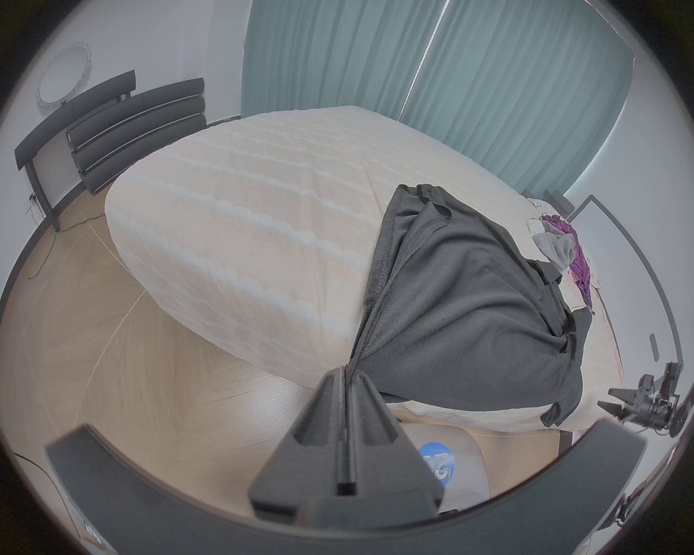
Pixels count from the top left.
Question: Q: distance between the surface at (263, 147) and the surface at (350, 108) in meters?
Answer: 0.970 m

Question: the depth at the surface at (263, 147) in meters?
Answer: 0.306 m

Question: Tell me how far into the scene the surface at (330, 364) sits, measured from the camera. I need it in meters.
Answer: 0.201 m

